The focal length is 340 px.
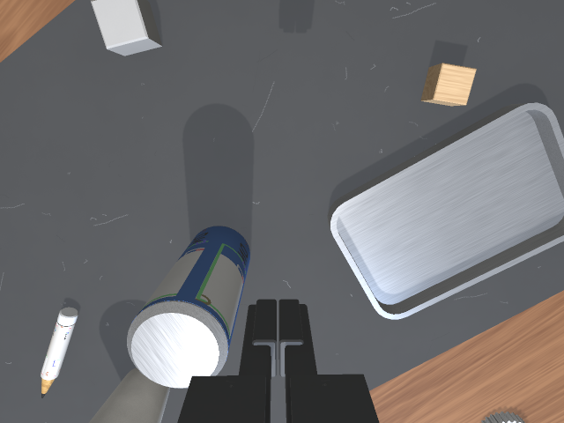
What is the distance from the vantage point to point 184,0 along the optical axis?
0.254m

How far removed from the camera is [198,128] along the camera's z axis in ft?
0.912

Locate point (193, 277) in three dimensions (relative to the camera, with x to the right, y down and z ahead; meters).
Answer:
(-0.052, 0.038, 0.201)

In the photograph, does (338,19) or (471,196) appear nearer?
(338,19)

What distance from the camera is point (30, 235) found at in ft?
0.994

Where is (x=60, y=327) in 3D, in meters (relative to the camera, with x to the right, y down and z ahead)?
(-0.199, 0.104, 0.310)

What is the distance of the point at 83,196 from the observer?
29.3 centimetres

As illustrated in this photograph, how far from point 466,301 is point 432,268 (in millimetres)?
51

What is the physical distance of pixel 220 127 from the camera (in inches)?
10.94

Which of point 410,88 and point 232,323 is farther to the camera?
point 410,88

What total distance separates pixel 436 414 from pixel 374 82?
33.1cm

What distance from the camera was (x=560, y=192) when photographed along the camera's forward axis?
0.287 m

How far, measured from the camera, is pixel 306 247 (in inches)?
11.99

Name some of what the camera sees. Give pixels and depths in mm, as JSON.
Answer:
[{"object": "cube", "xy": [127, 25], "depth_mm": 231}, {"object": "marker", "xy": [57, 347], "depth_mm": 316}, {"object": "block", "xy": [448, 85], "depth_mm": 245}, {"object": "tray", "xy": [456, 211], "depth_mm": 292}, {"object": "can", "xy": [192, 311], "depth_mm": 173}]

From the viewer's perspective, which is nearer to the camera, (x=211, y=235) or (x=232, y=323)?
(x=232, y=323)

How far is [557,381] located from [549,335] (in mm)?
55

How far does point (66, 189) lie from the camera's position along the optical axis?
29.2 cm

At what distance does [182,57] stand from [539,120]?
0.279 m
